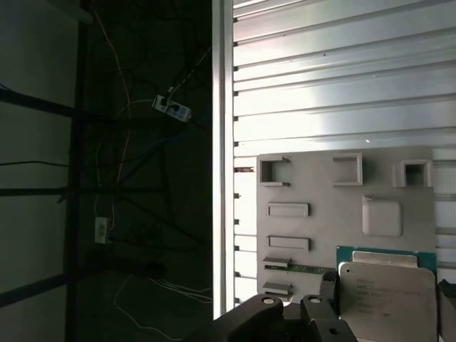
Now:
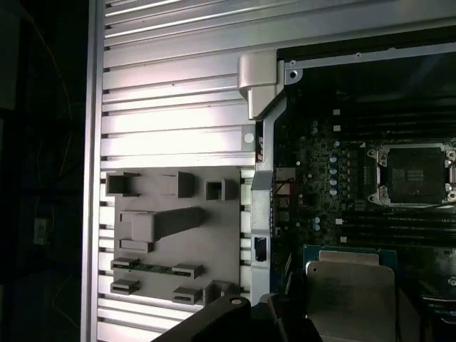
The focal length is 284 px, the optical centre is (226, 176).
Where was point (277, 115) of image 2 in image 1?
out of view
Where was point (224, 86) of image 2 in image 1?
[398, 51]
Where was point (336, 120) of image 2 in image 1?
out of view
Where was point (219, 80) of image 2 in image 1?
[389, 45]
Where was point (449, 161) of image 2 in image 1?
out of view
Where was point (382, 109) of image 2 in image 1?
out of view
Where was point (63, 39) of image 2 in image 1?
[111, 38]
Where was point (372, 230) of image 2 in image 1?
out of view
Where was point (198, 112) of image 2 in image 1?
[363, 84]
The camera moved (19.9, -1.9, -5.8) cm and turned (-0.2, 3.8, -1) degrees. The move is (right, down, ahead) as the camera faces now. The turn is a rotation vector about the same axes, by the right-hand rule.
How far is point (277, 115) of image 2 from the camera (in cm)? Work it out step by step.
Same point in image 1: out of view, so can't triangulate
Depth ~ 24.3 cm
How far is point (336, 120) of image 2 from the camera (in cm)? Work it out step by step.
Same point in image 1: out of view, so can't triangulate
Depth ~ 34.2 cm
